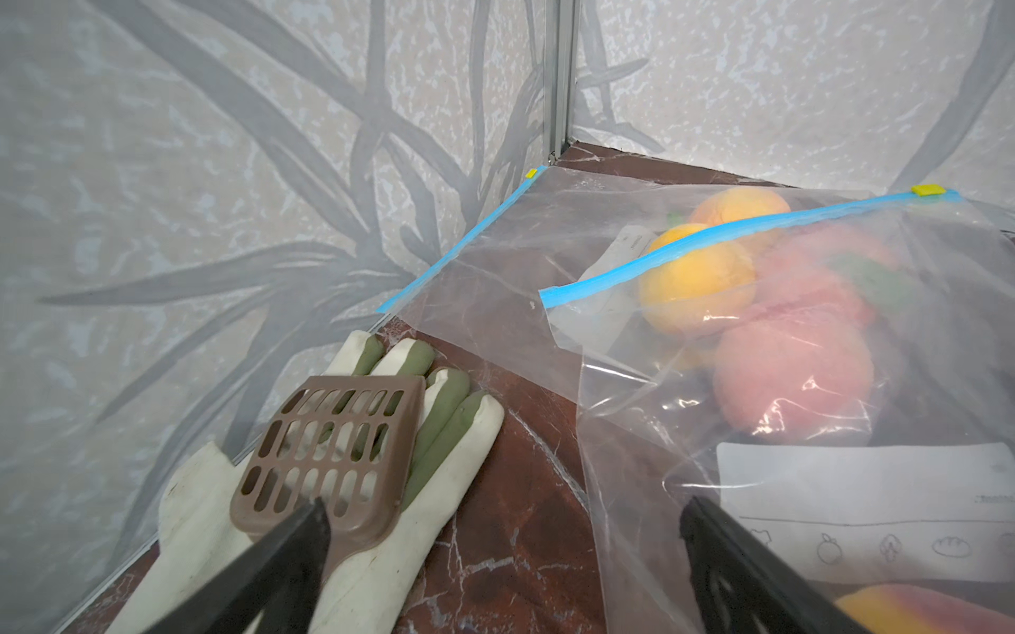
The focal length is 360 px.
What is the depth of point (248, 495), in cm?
18.8
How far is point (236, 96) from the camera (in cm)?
21.3
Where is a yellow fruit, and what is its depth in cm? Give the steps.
Pixel: (695, 291)
Endpoints: (687, 254), (709, 329)
Size in the image = √((709 − 687)² + (329 − 254)²) = 78 px
Physical size ≈ 4.7 cm
Depth = focal length × physical size / size in the image = 360 × 4.7 / 78 = 21.7 cm
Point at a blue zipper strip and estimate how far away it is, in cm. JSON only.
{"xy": [421, 280], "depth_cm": 33.4}
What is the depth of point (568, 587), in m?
0.176
